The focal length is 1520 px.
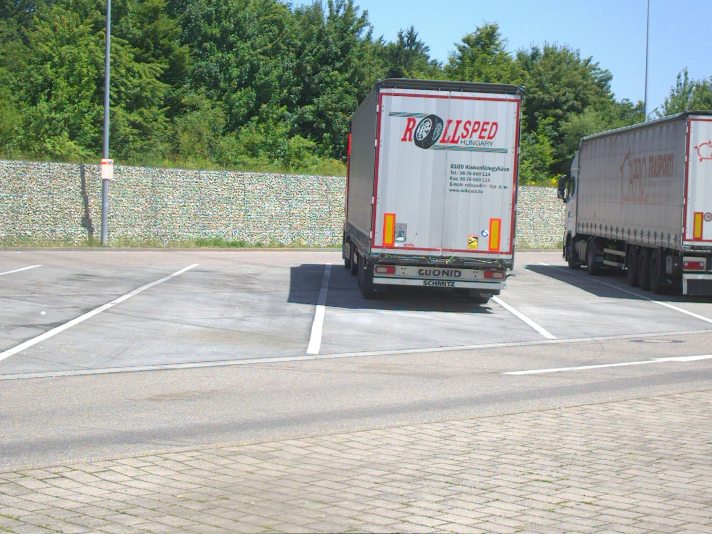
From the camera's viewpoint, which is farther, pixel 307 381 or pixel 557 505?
pixel 307 381

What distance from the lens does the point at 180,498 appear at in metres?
7.80

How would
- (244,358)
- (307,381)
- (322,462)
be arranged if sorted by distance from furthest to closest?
(244,358)
(307,381)
(322,462)

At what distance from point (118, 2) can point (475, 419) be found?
4516 centimetres

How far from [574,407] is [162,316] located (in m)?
11.4

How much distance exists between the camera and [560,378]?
1603 centimetres

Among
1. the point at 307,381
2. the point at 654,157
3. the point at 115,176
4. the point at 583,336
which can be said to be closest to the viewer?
the point at 307,381

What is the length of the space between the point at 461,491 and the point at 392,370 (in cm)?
850

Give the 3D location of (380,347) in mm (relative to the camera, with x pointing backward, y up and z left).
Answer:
(-20018, -1052, -323)

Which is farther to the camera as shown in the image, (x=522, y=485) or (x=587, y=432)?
(x=587, y=432)

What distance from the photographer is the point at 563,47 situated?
7353 cm

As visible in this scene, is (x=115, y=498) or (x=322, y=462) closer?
(x=115, y=498)

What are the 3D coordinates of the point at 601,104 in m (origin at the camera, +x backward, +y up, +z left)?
(-71.75, 7.58, -11.54)

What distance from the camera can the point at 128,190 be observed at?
162ft

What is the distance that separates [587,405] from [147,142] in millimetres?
41368

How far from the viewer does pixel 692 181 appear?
32339 mm

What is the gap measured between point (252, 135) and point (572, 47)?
2392cm

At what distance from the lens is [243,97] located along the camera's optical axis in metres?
56.5

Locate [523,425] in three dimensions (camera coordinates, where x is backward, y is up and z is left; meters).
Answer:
(-10.94, -1.13, -1.21)

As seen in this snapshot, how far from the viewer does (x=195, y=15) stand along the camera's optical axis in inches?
2237

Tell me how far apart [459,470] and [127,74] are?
44433 millimetres

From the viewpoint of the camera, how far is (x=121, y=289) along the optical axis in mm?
28747

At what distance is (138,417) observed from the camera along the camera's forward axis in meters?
12.1
